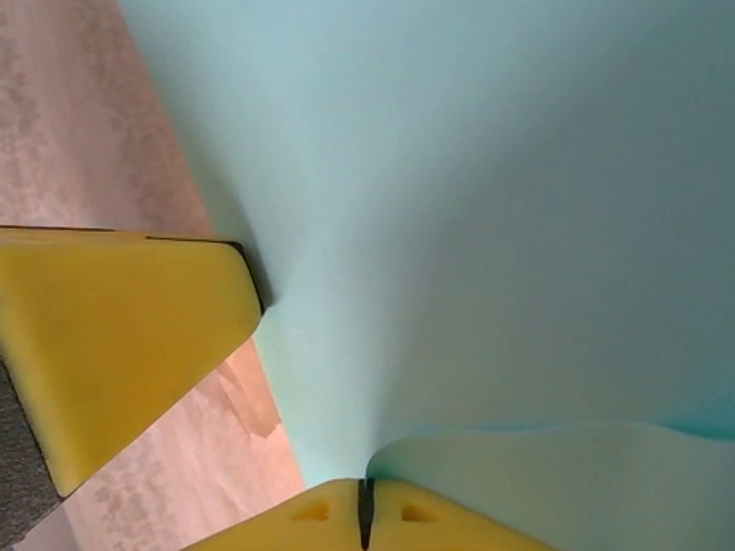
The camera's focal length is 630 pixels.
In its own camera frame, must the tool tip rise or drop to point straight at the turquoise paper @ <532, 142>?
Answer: Up
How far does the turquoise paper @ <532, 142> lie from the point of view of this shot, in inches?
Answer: About 2.2 inches
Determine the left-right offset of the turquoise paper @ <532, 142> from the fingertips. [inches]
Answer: 0.6 inches right
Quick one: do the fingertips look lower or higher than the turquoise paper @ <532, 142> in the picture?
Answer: Lower
